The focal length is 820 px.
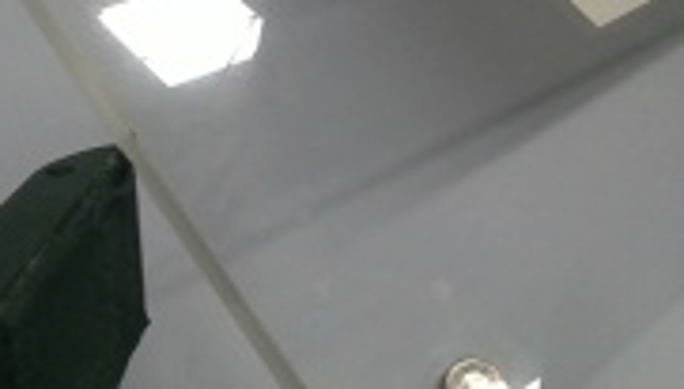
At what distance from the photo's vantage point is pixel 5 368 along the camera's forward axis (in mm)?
61

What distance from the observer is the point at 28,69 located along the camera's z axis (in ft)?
0.478

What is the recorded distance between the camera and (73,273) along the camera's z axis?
0.070 m

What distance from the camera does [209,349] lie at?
144 millimetres

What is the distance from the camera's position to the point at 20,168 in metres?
0.139

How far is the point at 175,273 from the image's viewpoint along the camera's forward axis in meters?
0.141

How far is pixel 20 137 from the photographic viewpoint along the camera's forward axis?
5.55 inches
